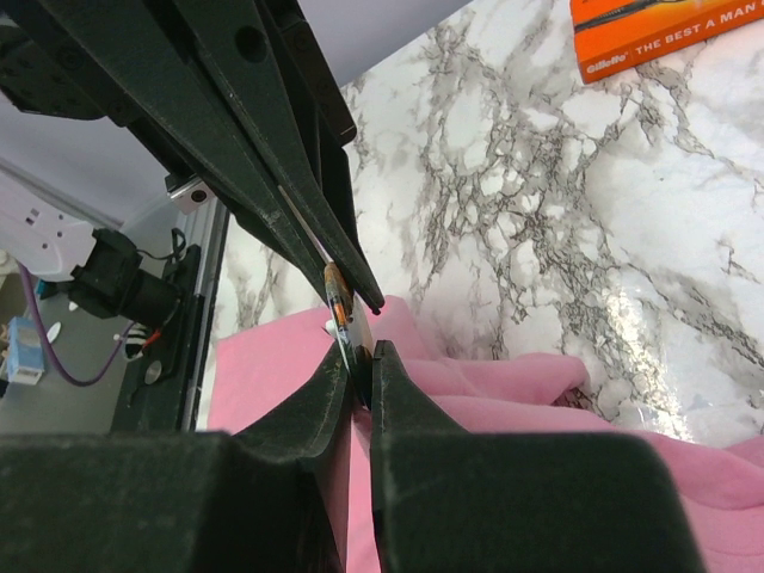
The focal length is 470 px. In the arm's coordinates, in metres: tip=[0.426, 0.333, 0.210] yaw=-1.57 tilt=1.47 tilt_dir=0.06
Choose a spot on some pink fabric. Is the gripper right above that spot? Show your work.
Pink fabric: at (269, 361)
Spot straight below the gripper: (536, 465)
Error right in the picture ≈ -0.246 m
Error up in the picture ≈ 0.131 m
Picture right, in the arm's axes = (cos(yaw), sin(yaw)) = (cos(-1.57), sin(-1.57)) = (0.001, -1.000)
Picture up, in the arm's axes = (-sin(yaw), cos(yaw)) = (1.000, 0.001)
Move = error right × picture right + error up × picture up = -0.246 × (0.001, -1.000) + 0.131 × (1.000, 0.001) = (0.131, 0.246) m
New position = tip + move = (0.426, 0.333) + (0.131, 0.246) = (0.557, 0.579) m
Length of the move = √(0.131² + 0.246²) = 0.279 m
Lined up (within 0.02 m)? 0.279 ≥ 0.02, so no
